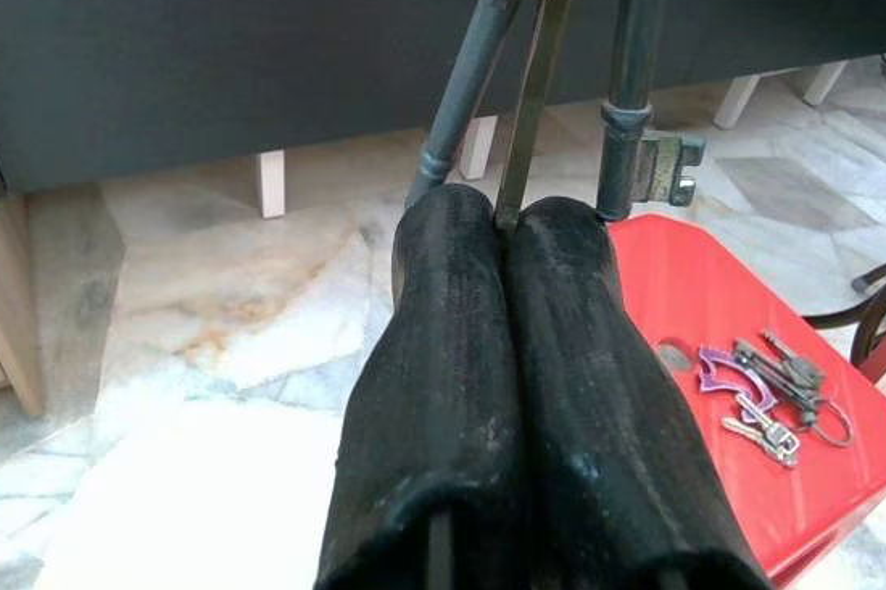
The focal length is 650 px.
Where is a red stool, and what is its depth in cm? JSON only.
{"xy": [683, 307], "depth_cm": 49.2}
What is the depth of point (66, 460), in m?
0.754
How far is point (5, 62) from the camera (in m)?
0.666
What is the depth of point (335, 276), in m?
1.023
